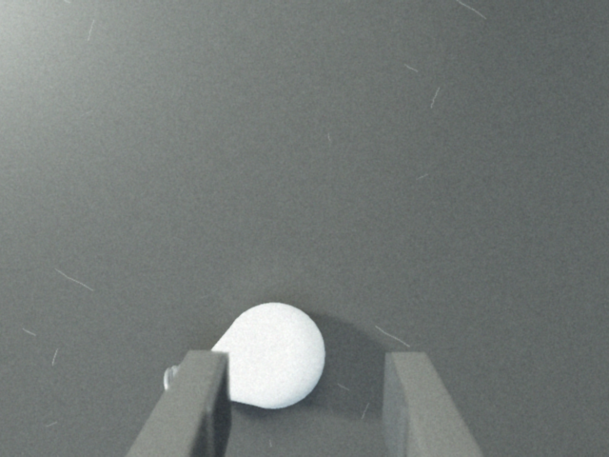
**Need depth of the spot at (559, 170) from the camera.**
about 12.2 inches

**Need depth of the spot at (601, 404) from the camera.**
about 13.2 inches

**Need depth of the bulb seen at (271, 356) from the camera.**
about 10.9 inches

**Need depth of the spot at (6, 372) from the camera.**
about 13.2 inches

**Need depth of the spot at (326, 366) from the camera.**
about 13.1 inches

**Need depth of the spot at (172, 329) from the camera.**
about 13.0 inches

